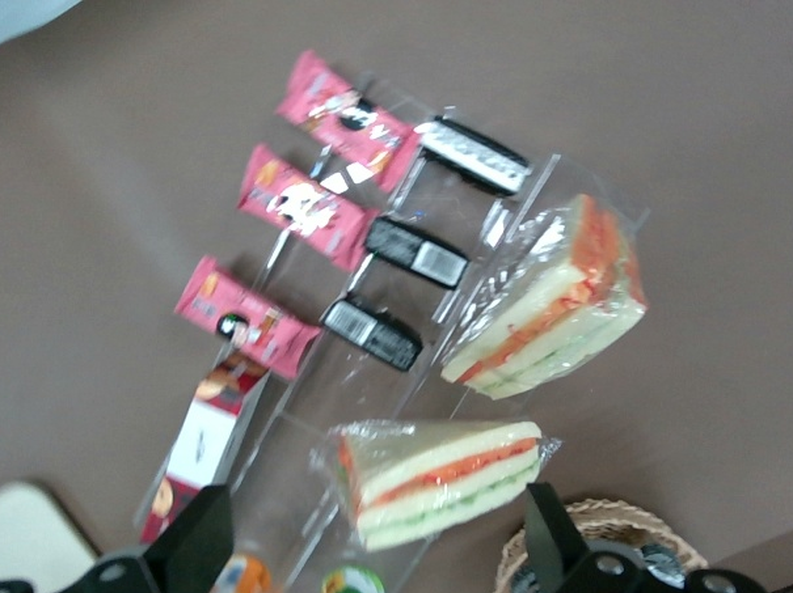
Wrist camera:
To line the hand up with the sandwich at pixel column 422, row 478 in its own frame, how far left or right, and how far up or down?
Go 1.4 cm right and 6.0 cm down.
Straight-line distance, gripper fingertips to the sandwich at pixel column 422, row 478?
14.7 cm away.
